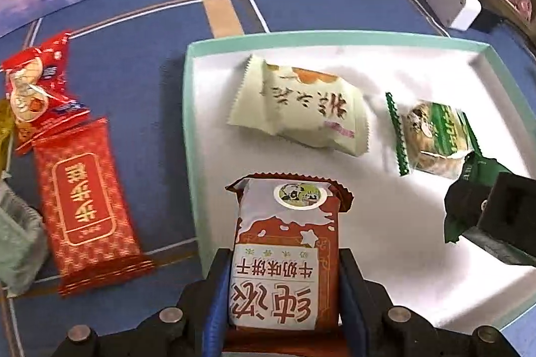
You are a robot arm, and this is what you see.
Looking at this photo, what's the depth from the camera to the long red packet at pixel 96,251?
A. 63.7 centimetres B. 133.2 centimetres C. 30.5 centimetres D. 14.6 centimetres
D
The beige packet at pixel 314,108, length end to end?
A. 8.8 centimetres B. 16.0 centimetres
A
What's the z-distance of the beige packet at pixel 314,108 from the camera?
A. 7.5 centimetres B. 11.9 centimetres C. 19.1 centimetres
C
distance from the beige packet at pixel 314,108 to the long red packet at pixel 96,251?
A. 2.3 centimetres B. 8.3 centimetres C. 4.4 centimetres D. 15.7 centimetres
D
